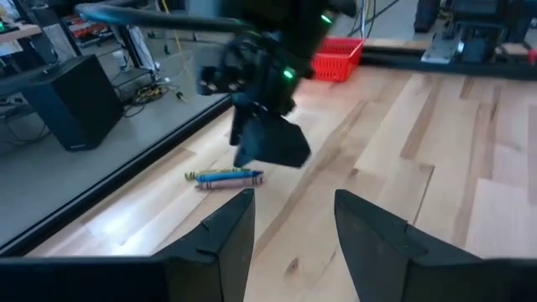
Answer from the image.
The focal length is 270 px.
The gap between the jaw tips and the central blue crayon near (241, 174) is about 10.1 in.
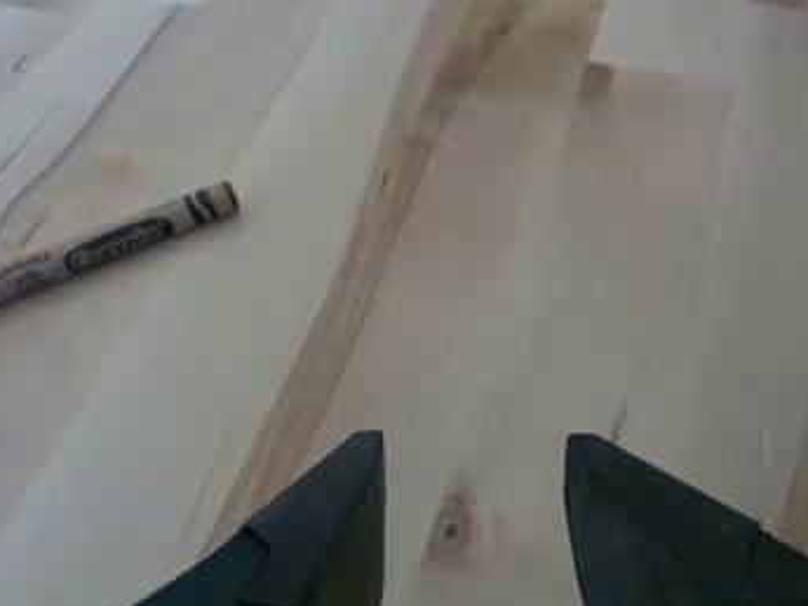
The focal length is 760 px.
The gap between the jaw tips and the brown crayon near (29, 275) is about 5.6 in.
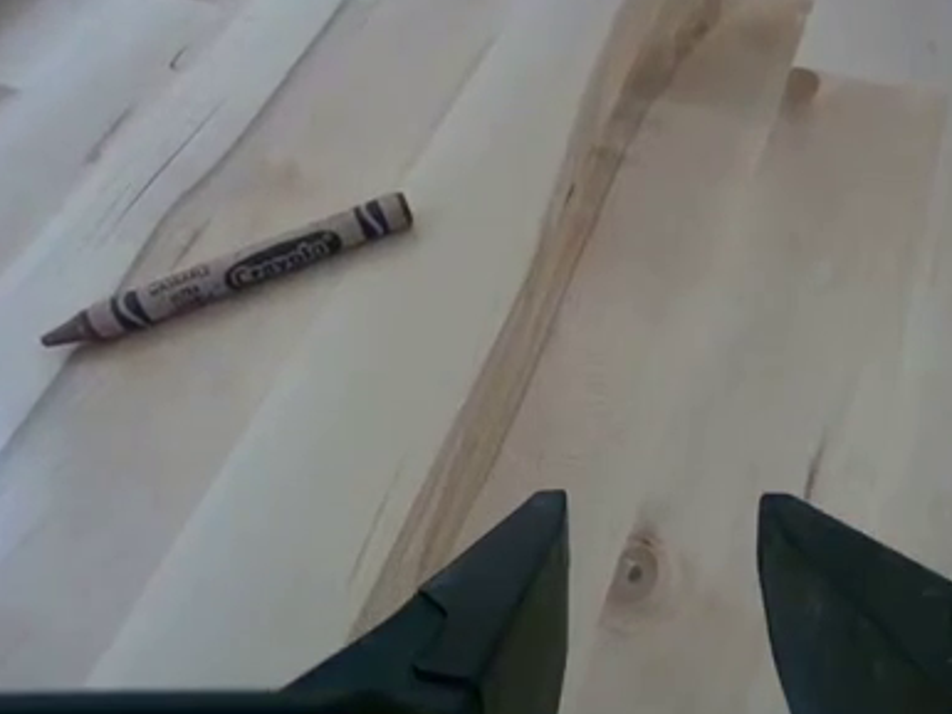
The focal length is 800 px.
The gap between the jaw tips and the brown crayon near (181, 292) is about 5.7 in.
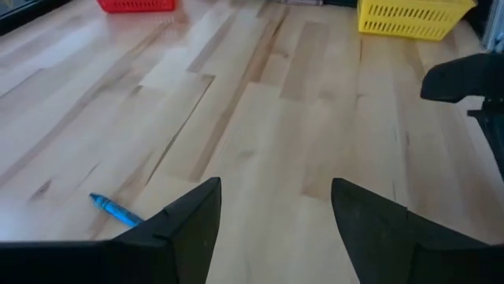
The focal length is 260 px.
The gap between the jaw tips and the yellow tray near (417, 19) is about 16.0 in.
